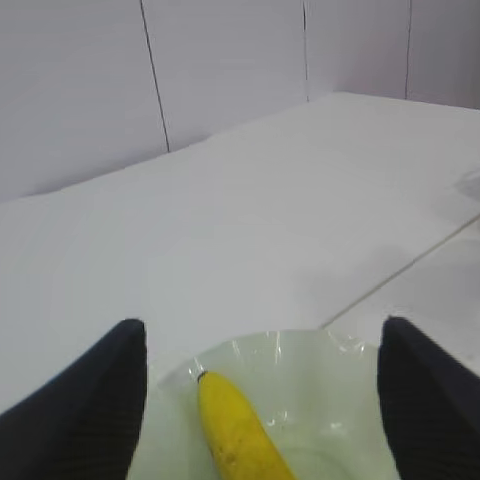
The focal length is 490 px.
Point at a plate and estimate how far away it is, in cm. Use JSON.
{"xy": [333, 371], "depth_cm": 36.5}
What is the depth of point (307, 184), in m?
0.764
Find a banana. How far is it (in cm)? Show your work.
Position in the image: (238, 435)
Edge pixels: (209, 449), (259, 420)
Apparent size = √((259 - 209)² + (449 - 420)²) = 58 px
Actual size ≈ 3.6 cm
Depth = focal length · actual size / apparent size = 490 · 3.6 / 58 = 30.4 cm
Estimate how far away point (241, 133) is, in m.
1.038
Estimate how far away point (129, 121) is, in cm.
93.2
